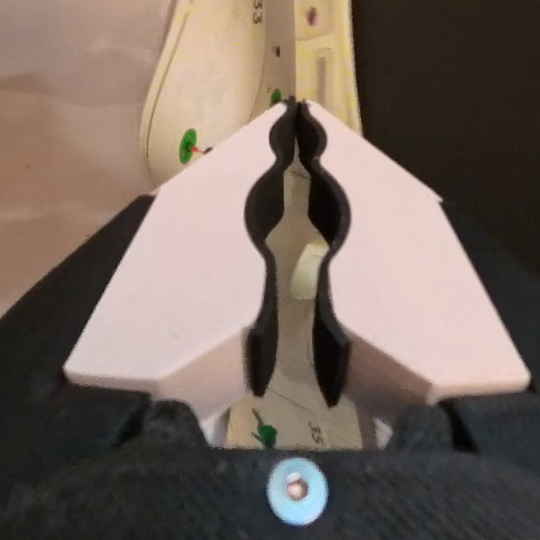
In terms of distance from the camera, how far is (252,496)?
0.187 ft

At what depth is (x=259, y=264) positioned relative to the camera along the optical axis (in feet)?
0.272

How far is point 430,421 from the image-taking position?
0.211 feet

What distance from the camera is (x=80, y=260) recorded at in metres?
0.085

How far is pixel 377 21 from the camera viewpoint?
0.450 ft

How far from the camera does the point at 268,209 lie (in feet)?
0.338

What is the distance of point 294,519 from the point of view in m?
0.057

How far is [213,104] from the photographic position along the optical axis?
20.6cm
